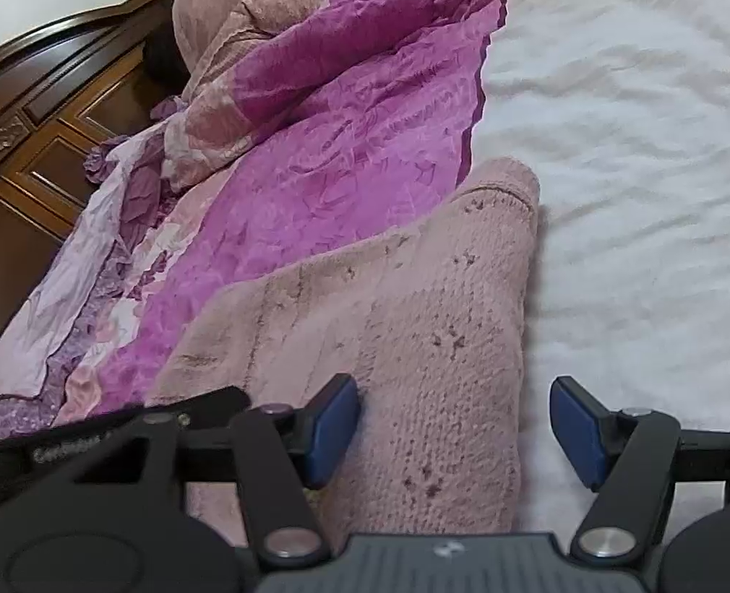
The real-world distance between the spot at column 718, row 113 and the spot at column 189, row 47 is approximately one hundred thirty-nine centimetres.
The spot at column 189, row 47 appears at a camera distance of one hundred twenty-eight centimetres.
From the lens, the spot at column 577, row 216 is about twenty-three centimetres away.
The camera is separated from the spot at column 372, row 19 by fifty-eight centimetres.
Checking the spot at column 24, row 318 against the spot at column 67, row 197, the farther from the camera turns out to be the spot at column 67, row 197.
